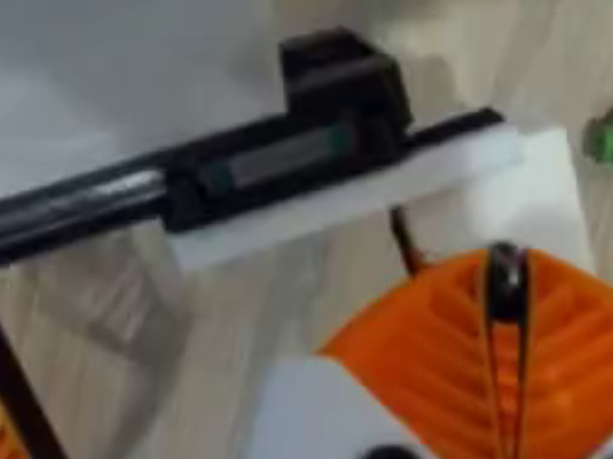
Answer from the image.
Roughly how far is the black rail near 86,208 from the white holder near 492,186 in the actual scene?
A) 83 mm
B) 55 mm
A
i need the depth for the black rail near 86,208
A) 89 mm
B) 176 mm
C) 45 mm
B
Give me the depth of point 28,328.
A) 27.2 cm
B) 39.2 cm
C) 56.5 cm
B
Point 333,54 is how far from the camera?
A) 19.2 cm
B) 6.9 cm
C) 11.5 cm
A
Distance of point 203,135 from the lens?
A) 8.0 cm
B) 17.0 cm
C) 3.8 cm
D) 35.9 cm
B
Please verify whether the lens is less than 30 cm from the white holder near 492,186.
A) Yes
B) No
A
